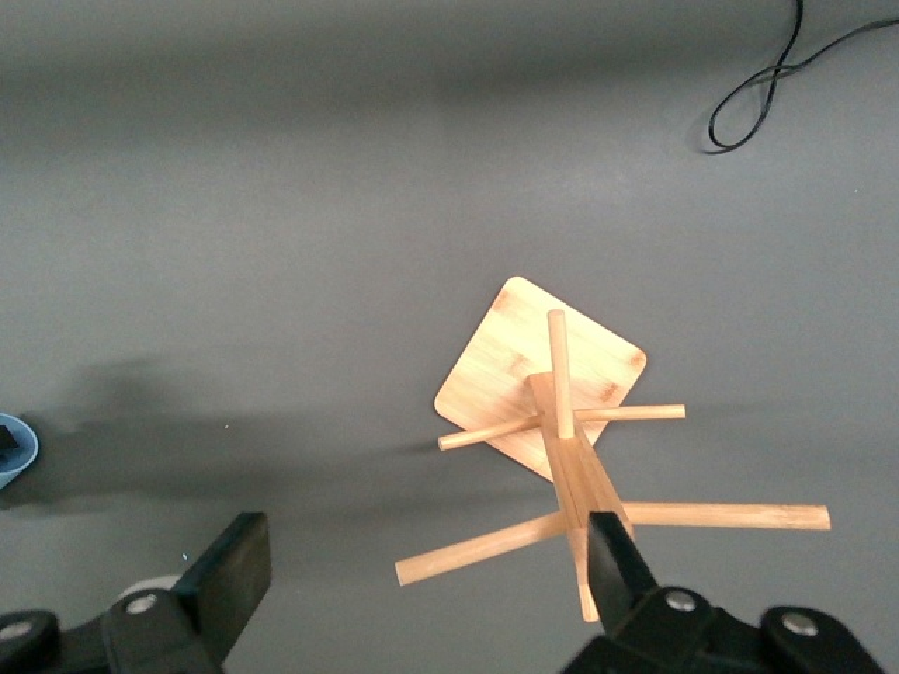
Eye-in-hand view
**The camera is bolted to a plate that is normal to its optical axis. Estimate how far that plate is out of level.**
Approx. 7°.

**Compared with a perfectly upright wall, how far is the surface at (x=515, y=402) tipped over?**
Approx. 89°.

